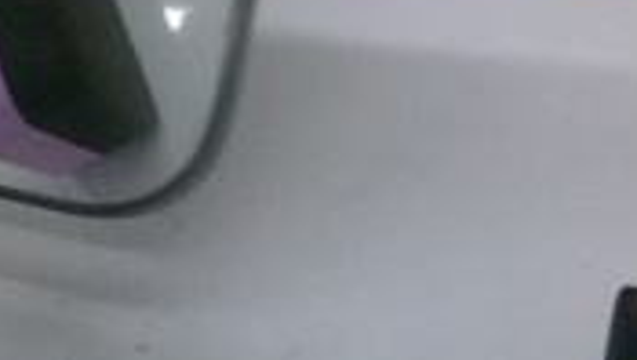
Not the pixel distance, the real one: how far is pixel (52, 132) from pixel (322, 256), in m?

It comes to 0.090 m.

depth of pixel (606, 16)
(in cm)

Roughly 36.0 cm.

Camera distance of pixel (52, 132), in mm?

It's roughly 158 mm from the lens.

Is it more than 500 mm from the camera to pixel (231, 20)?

no

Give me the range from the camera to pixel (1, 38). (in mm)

It's 148 mm away.

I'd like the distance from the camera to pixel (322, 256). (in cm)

Somewhere near 22.3 cm.

